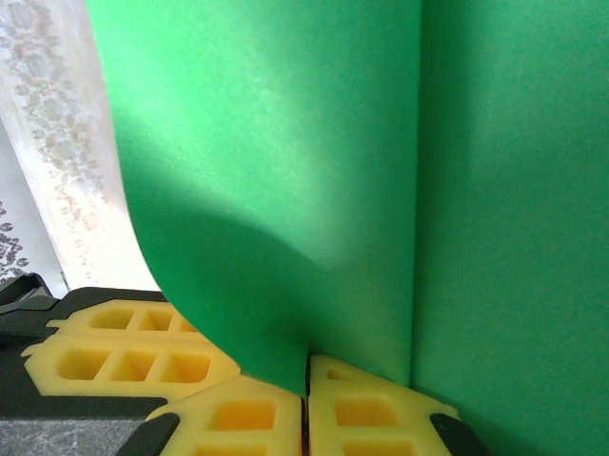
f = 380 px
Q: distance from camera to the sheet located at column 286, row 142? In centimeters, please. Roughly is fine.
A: 6 centimeters
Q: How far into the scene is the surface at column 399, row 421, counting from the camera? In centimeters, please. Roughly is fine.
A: 6 centimeters
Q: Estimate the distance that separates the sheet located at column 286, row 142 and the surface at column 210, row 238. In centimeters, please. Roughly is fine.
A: 2 centimeters
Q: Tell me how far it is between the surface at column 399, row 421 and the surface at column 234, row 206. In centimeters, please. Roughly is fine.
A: 5 centimeters
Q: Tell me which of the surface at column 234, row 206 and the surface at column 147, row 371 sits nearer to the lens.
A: The surface at column 234, row 206
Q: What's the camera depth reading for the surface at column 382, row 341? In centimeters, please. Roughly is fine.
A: 8 centimeters
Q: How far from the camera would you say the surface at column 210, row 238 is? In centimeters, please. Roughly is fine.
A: 7 centimeters
